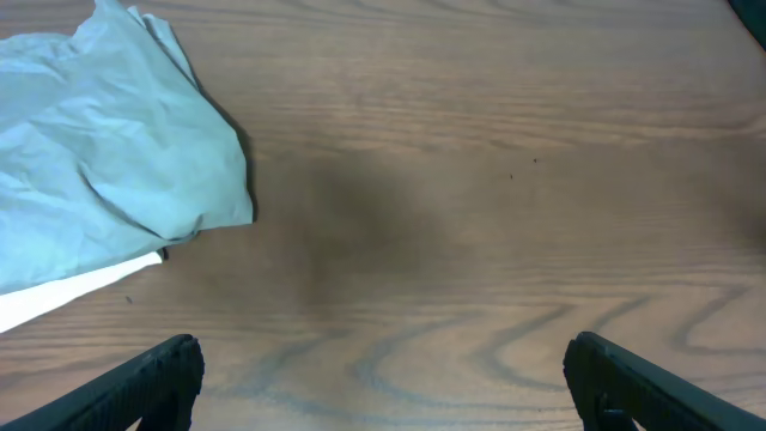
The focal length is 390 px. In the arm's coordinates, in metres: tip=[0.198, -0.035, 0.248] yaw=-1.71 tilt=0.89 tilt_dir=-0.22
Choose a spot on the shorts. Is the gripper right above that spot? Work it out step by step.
Shorts: pixel (108, 168)
Going straight down, the gripper lands at: (351, 380)
Offset right in the picture ≈ -0.207 m
Offset up in the picture ≈ 0.155 m
Picture right, in the arm's axes = (cos(yaw), sin(yaw)) = (cos(-1.71), sin(-1.71)) = (-0.139, -0.990)
Picture up, in the arm's axes = (-sin(yaw), cos(yaw)) = (0.990, -0.139)
Move = offset right · picture right + offset up · picture up = -0.207 · (-0.139, -0.990) + 0.155 · (0.990, -0.139) = (0.182, 0.183) m
Goal = tip + move = (0.198, -0.035) + (0.182, 0.183) = (0.380, 0.148) m
Length of the move = √(0.182² + 0.183²) = 0.258 m
Lined up (within 0.02 m)? 0.258 ≥ 0.02, so no
